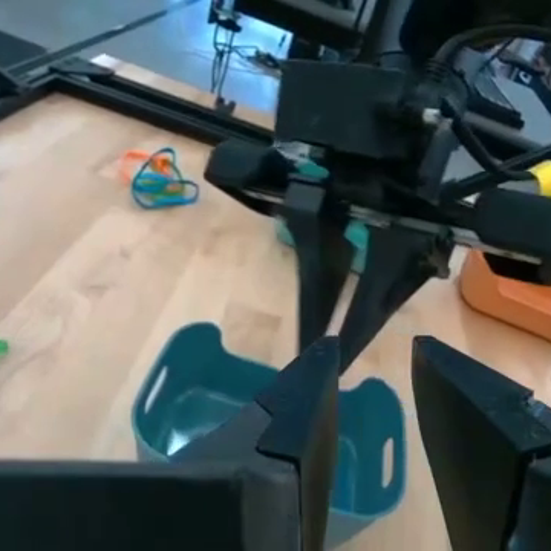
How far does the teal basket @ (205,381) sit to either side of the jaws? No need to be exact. 10 cm left
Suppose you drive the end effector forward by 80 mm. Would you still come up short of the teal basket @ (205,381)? Yes
